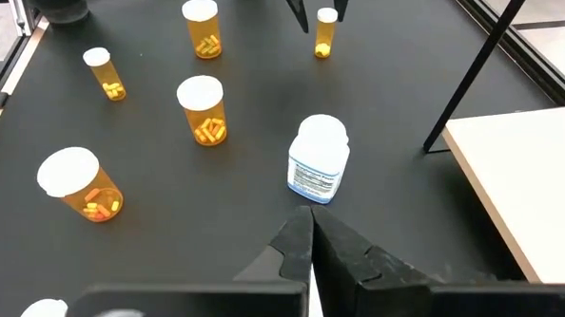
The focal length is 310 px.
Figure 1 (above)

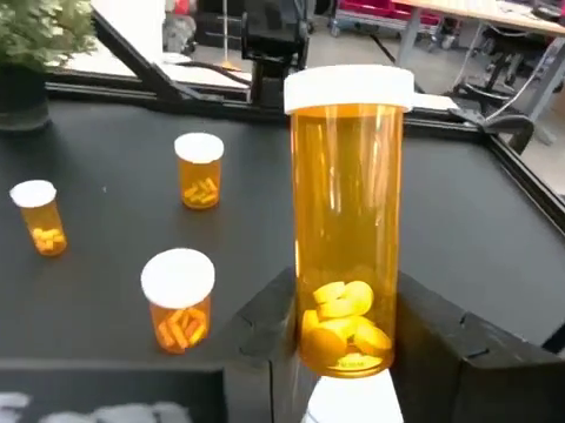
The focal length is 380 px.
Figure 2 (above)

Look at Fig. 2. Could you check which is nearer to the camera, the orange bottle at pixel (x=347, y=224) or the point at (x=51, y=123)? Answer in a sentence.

In the comparison between the orange bottle at pixel (x=347, y=224) and the point at (x=51, y=123), the closer to the camera is the orange bottle at pixel (x=347, y=224).

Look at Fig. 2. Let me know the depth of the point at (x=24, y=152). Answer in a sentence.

Seen from the camera, the point at (x=24, y=152) lies at a depth of 0.439 m.

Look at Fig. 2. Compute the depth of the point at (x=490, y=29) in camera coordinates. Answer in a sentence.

In camera coordinates, the point at (x=490, y=29) has a depth of 2.717 m.

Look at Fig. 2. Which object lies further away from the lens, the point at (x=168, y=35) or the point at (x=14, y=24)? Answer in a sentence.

From the camera's viewpoint, the farther of the point at (x=168, y=35) and the point at (x=14, y=24) is the point at (x=168, y=35).

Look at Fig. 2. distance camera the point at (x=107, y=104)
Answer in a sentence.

The point at (x=107, y=104) is at a depth of 0.547 m.

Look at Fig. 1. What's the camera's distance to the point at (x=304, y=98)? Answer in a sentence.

The distance between the lens and the point at (x=304, y=98) is 0.400 m.

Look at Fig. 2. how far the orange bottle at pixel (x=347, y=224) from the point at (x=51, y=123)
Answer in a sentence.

distance from the orange bottle at pixel (x=347, y=224) to the point at (x=51, y=123) is roughly 0.524 m

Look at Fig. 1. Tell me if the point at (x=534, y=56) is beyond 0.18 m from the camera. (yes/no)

Yes

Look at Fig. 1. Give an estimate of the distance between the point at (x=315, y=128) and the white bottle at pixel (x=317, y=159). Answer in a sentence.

As the crow flies, the point at (x=315, y=128) to the white bottle at pixel (x=317, y=159) is 0.026 m.

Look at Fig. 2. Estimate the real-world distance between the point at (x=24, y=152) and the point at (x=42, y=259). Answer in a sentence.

The point at (x=24, y=152) and the point at (x=42, y=259) are 0.176 m apart.

